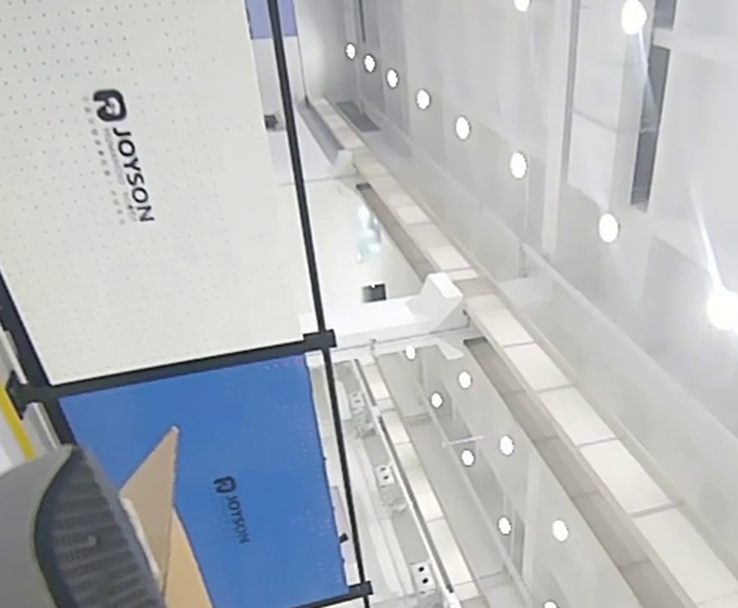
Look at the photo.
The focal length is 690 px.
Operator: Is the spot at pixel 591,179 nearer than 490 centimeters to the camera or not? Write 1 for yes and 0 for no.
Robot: 0
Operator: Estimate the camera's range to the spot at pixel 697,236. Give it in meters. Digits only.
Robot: 5.984
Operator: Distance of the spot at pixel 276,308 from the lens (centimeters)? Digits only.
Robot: 271.1
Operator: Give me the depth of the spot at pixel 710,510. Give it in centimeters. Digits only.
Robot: 593.0
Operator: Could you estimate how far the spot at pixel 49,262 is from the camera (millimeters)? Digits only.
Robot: 2471
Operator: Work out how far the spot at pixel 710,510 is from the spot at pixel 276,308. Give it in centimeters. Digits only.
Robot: 514.1
